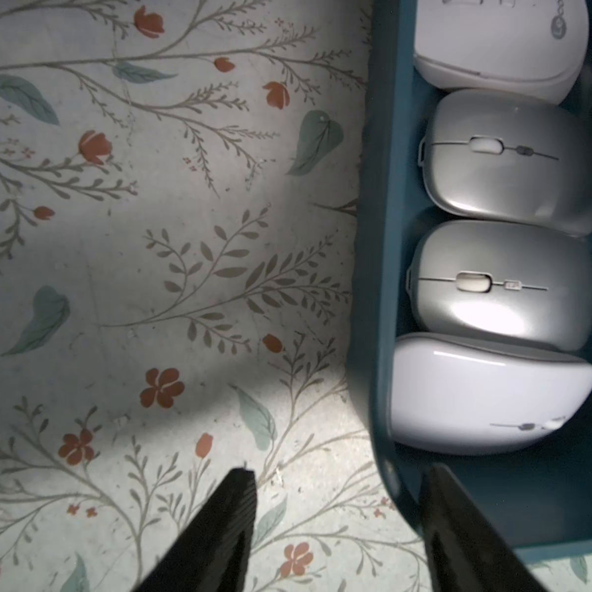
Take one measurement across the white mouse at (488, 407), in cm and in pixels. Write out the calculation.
True size ~ 4.9 cm
Opposite edges: (482, 454), (498, 343)
Size in the image = sqrt((498 - 482)**2 + (454 - 343)**2) = 112 px
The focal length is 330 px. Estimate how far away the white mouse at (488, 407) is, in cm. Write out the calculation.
Depth = focal length * true size / size in the image = 330 * 4.9 / 112 = 14.4 cm
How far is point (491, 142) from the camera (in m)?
0.15
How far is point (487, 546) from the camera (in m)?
0.07
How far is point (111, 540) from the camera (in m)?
0.13
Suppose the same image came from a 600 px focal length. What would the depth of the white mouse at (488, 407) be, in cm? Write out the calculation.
Depth = focal length * true size / size in the image = 600 * 4.9 / 112 = 26.2 cm
